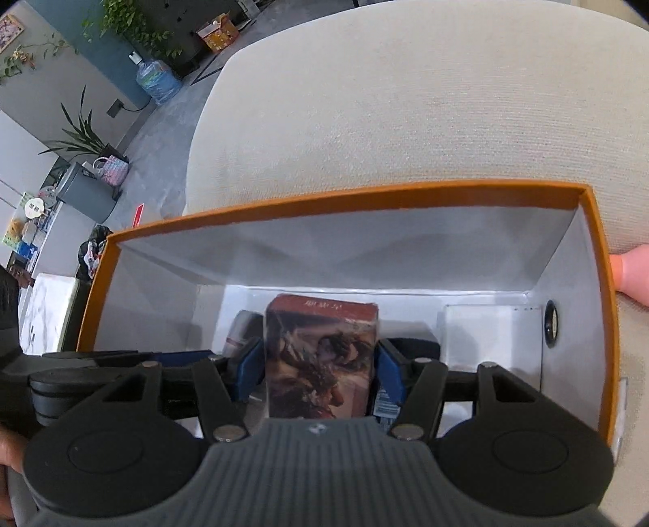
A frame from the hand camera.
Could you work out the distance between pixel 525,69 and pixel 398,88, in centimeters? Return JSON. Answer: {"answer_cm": 11.3}
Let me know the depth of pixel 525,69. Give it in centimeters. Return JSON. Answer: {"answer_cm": 16.2}
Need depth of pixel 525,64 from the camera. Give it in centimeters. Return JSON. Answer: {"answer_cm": 16.1}
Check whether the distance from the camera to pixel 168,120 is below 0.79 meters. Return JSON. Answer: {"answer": false}
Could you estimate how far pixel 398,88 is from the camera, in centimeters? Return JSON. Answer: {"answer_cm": 21.2}
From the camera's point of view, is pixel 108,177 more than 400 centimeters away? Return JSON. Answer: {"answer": false}
